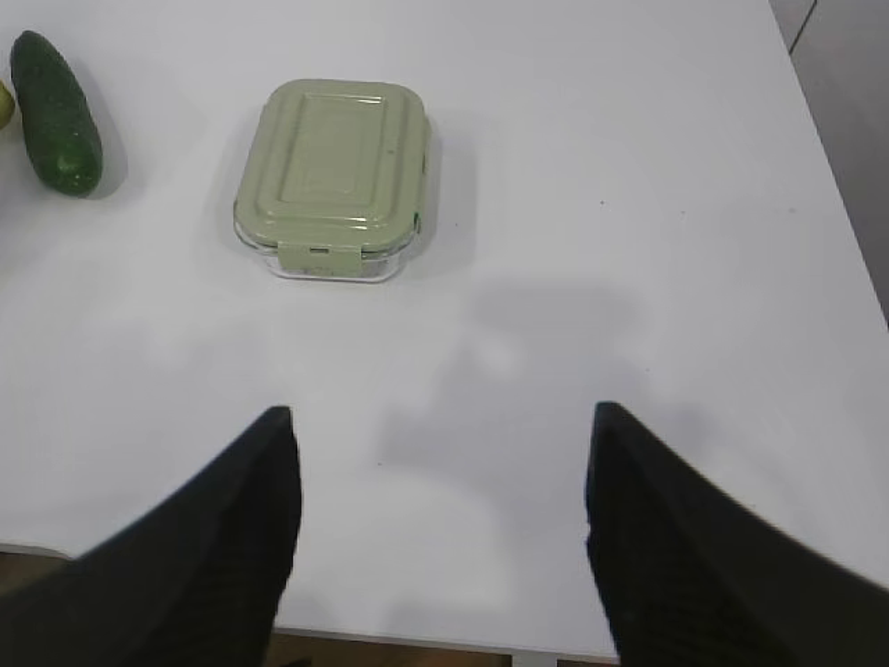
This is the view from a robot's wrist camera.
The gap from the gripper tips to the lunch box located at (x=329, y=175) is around 12 in.
